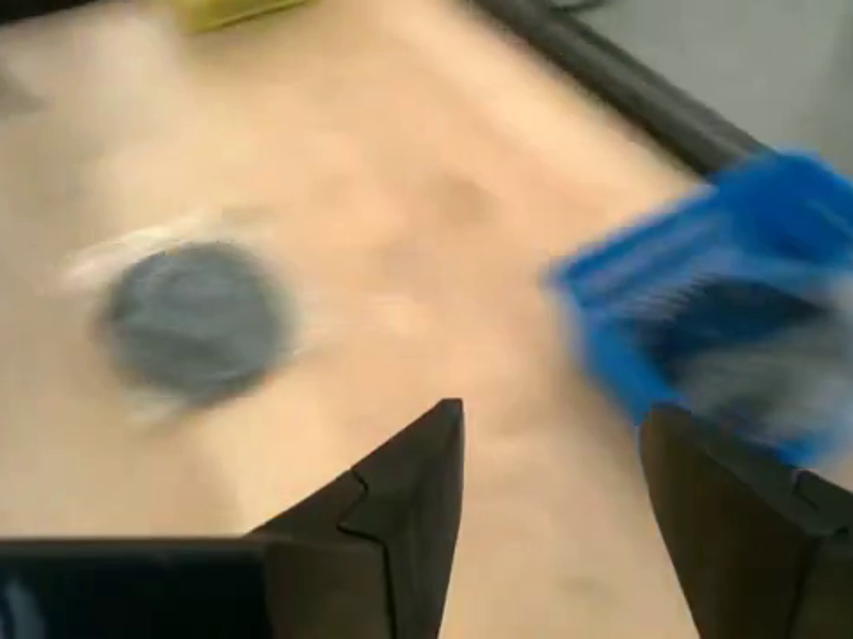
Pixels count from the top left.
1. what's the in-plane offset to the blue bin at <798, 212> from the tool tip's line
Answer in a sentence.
134 millimetres right and 8 millimetres up should do it.
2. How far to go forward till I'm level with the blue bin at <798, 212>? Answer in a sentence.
That'd be 178 millimetres.
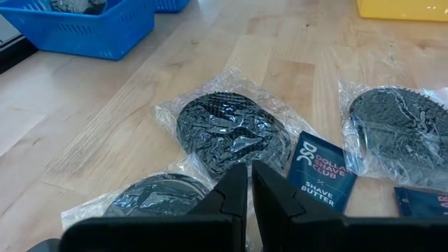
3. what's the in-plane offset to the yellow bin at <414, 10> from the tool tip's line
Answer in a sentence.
222 millimetres right and 98 millimetres up should do it.
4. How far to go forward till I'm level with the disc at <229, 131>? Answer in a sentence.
That'd be 70 millimetres.
